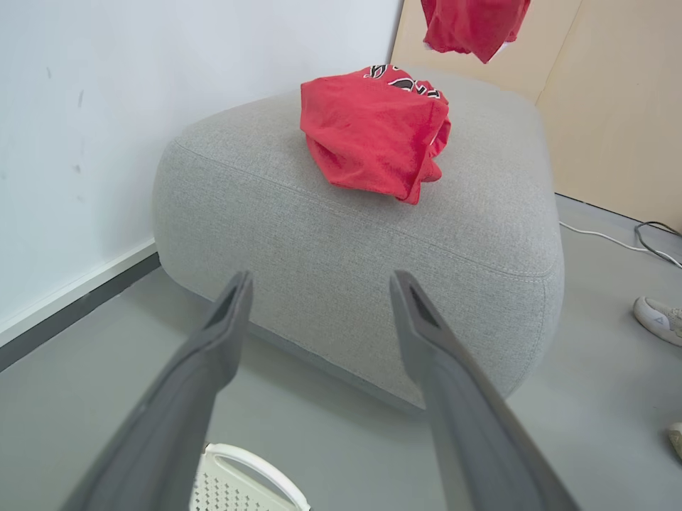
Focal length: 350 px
distance from camera to the grey seat @ [325, 242]: 0.389 meters.
camera-to-dark baseboard @ [6, 347] distance: 0.424 meters.
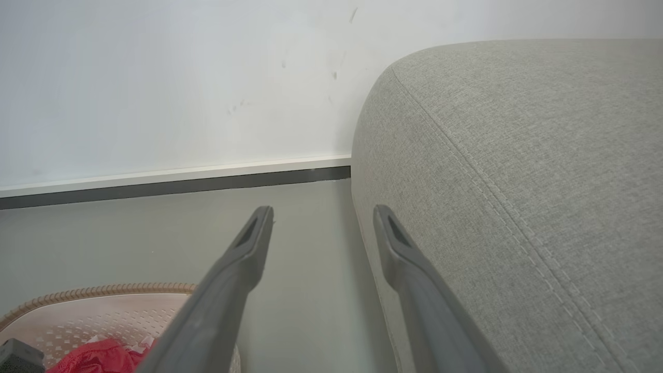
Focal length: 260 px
distance from camera to the point at [242, 132]: 0.493 meters.
camera-to-baseboard @ [170, 178] distance: 0.534 meters.
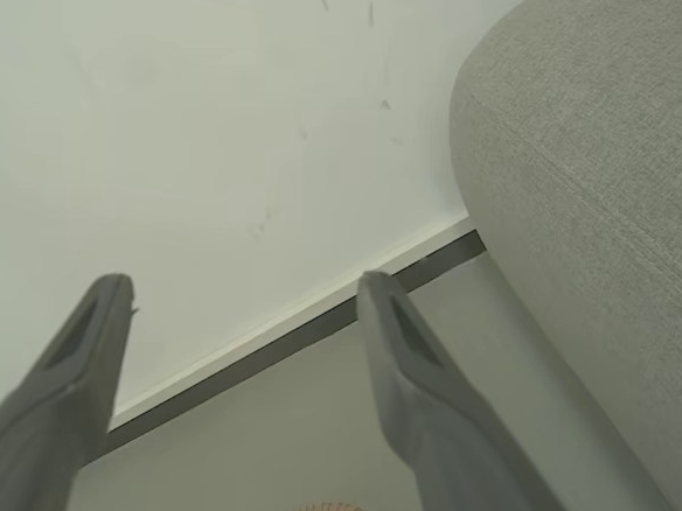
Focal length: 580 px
distance from camera to the point at [310, 455]: 0.670 meters.
camera-to-point at [440, 205] distance: 0.690 meters.
